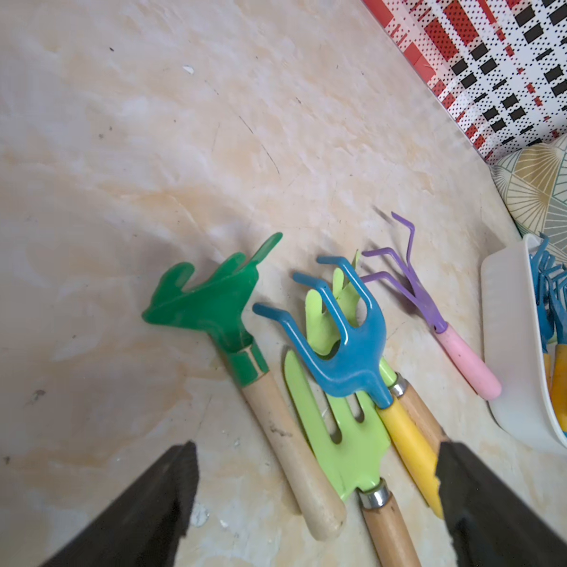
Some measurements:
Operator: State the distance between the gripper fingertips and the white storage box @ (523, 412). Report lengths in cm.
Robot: 31.8
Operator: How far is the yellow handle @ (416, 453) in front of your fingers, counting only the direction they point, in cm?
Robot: 9.2
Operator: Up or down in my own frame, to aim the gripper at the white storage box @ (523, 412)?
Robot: down
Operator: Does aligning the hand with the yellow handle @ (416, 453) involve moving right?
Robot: yes
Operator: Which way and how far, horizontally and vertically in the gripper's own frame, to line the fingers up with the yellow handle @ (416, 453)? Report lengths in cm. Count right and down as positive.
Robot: 7.4, 12.3
